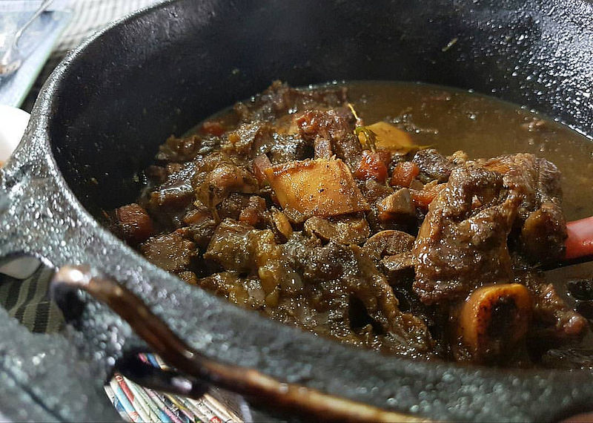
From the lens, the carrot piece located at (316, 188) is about 32.0 cm away.
